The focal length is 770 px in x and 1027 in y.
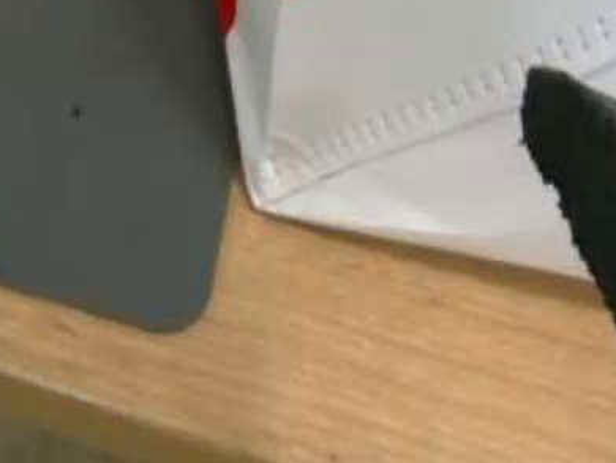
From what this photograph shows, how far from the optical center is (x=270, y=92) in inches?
9.48

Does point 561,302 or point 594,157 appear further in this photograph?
point 561,302

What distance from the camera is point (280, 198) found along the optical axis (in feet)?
0.863

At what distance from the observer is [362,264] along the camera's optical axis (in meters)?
0.267

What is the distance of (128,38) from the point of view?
0.296m

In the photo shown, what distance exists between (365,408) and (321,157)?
0.193 feet

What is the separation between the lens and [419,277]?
26.8cm

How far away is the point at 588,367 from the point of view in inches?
10.41

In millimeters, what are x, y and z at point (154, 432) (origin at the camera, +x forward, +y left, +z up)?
(229, 46, -44)

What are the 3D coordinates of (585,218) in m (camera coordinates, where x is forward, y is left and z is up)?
(0.121, -0.039, 0.002)

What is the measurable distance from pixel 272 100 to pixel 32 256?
0.291 ft

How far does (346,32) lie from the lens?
22.1 centimetres

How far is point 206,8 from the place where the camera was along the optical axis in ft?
1.020

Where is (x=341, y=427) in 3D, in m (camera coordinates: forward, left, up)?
(0.239, -0.009, -0.042)

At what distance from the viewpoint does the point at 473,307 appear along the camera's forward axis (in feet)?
0.874

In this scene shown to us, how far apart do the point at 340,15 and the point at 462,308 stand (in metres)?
0.088

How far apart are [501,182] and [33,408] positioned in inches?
5.88

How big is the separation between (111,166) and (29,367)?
0.065m

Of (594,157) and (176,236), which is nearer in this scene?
(594,157)

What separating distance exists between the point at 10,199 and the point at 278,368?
10.1cm
